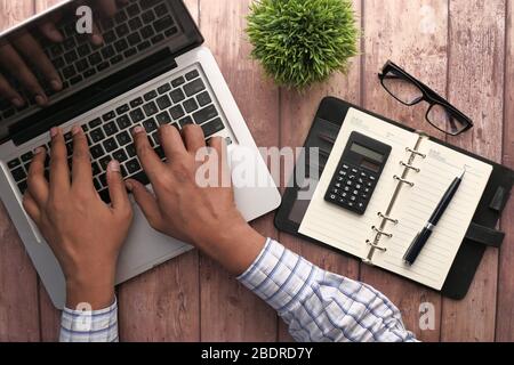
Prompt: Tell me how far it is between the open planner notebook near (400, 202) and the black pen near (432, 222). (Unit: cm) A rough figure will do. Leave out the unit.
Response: 5

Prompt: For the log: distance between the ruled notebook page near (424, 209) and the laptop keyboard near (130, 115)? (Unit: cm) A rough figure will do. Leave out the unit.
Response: 39

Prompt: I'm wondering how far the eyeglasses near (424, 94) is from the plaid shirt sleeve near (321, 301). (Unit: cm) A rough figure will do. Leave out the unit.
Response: 29

